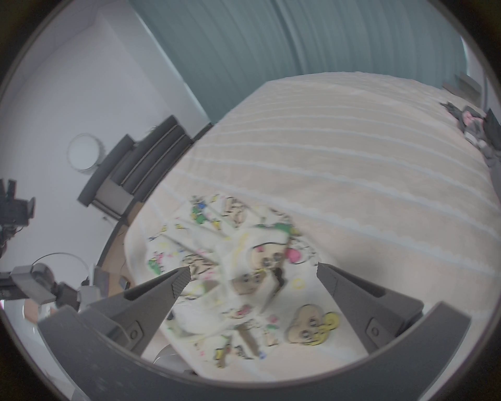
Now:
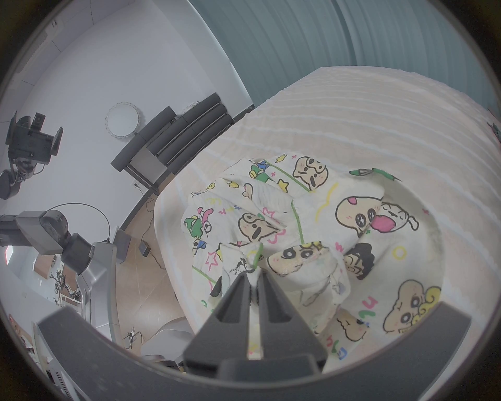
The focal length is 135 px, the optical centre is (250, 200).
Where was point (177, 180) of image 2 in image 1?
[140, 217]
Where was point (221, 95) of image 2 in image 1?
[178, 116]
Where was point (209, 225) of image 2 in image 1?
[162, 267]
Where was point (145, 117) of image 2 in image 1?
[105, 147]
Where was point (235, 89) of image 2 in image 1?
[192, 108]
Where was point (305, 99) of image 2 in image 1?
[247, 122]
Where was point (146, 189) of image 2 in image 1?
[116, 221]
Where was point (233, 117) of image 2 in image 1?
[192, 138]
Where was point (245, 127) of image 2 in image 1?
[194, 158]
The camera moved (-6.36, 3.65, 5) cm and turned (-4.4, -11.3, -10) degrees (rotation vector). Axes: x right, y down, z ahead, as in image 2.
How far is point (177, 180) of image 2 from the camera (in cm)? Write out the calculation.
In image 1: (140, 217)
Lens distortion: too large to triangulate
Depth ≈ 44.1 cm
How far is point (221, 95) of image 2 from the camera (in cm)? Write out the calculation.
In image 1: (178, 116)
Lens distortion: too large to triangulate
Depth ≈ 167.0 cm
